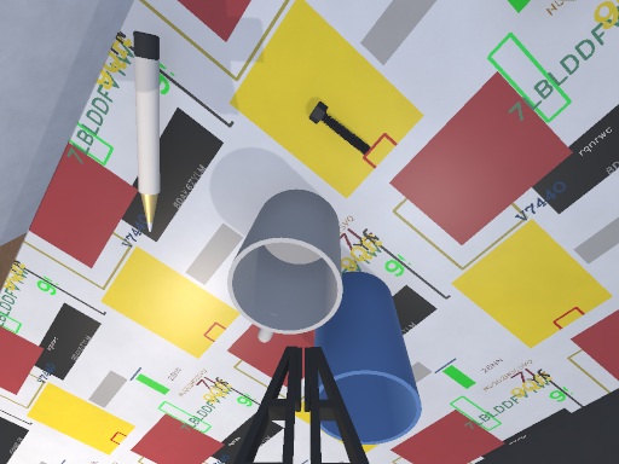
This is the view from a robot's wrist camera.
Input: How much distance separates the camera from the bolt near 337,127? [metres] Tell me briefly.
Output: Roughly 0.23 m.
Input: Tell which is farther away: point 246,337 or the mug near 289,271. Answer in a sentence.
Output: I think point 246,337.
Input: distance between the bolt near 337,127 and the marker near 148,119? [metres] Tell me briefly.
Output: Close to 0.14 m.
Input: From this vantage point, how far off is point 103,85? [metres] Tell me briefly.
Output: Maybe 0.24 m.
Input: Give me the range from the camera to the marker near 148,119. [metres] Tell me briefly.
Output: 0.23 m.
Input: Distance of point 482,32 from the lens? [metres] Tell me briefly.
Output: Depth: 0.21 m.
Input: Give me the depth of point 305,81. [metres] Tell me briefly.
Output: About 0.23 m.
